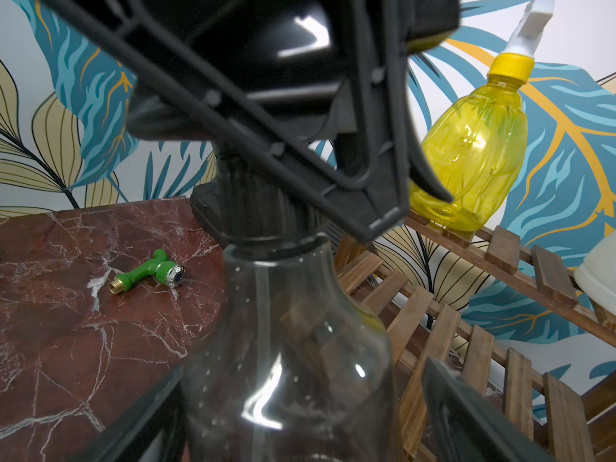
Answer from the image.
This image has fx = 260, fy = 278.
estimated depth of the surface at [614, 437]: 24 centimetres
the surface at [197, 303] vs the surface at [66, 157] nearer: the surface at [197, 303]
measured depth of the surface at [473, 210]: 24 centimetres
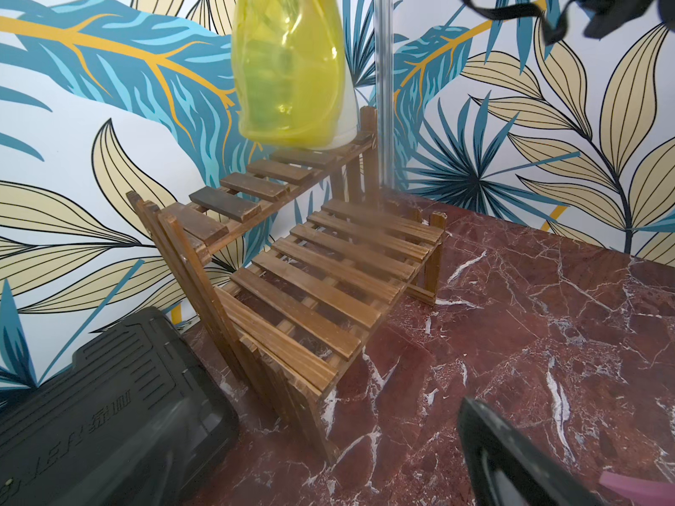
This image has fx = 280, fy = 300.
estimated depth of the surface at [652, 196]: 55 centimetres
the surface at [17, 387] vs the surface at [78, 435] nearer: the surface at [78, 435]
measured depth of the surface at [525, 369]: 41 centimetres
